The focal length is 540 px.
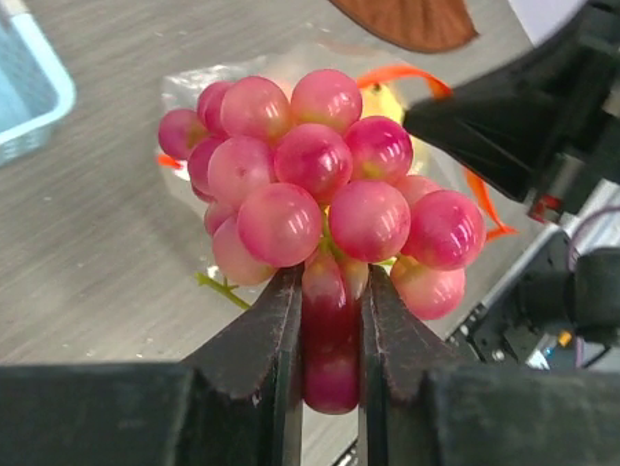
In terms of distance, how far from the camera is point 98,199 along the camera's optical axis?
41.0 cm

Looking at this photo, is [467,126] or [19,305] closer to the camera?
[467,126]

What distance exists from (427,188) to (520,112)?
0.446 feet

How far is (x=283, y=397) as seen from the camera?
80 mm

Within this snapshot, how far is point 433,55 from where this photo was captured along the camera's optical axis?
59.1 cm

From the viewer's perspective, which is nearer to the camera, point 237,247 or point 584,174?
point 237,247

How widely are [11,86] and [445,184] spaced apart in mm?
400

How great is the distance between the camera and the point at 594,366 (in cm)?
62.5

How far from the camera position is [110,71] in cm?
42.7

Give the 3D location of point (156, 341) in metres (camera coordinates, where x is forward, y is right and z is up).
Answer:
(0.413, -0.115, -0.081)

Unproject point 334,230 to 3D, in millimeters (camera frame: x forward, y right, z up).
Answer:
(119, 5, 1)

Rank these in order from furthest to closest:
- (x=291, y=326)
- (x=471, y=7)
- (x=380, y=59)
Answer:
(x=471, y=7), (x=380, y=59), (x=291, y=326)

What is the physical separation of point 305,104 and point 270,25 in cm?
40.3

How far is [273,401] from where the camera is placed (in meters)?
0.069

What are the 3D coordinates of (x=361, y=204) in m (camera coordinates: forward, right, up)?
(0.116, 0.011, 0.006)

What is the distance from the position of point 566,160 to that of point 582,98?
0.028 m

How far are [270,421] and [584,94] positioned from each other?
0.665 feet

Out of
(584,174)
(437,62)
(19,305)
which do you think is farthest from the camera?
(437,62)

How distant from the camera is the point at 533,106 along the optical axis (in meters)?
0.236

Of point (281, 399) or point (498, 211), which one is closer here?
point (281, 399)

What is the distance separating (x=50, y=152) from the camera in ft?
1.310

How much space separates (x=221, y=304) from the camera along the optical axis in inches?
17.31

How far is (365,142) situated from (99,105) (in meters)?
0.347
